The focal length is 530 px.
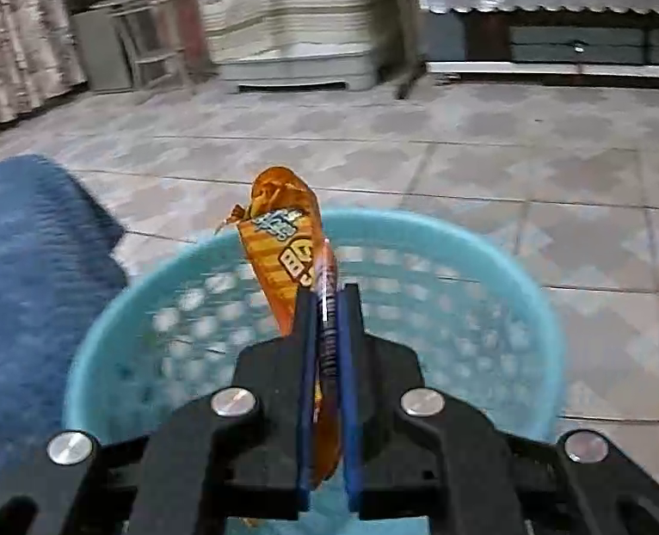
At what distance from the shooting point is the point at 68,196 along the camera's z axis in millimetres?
511

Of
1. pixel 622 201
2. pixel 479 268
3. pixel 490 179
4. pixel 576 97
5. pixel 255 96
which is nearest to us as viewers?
pixel 479 268

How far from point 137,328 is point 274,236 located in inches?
7.29

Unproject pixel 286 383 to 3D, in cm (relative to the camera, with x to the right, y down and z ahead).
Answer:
(-0.7, 2.0, 8.9)

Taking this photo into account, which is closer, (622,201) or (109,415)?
(109,415)

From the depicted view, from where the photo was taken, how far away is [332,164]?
1.531m

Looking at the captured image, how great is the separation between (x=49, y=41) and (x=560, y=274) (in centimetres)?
292.0

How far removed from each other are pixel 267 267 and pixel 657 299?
94.7 cm

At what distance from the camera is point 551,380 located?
0.208m

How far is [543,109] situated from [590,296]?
0.907m

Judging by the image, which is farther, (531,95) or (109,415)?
(531,95)

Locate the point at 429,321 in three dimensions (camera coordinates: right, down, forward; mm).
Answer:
(66, 37, 352)

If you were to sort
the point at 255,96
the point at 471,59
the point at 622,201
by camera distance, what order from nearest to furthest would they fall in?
the point at 622,201, the point at 471,59, the point at 255,96

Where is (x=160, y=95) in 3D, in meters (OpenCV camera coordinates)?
(-0.849, -0.832, 2.460)

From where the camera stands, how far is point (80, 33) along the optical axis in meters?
2.584

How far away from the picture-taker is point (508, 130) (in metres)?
1.508

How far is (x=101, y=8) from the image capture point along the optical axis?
2.427 meters

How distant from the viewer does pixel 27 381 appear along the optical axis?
0.265 metres

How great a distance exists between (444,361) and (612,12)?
172.8 cm

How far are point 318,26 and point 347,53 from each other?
0.506 ft

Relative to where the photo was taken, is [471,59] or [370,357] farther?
[471,59]

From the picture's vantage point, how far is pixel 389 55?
2017 mm

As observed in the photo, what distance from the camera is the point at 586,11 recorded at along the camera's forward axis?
1.540 m
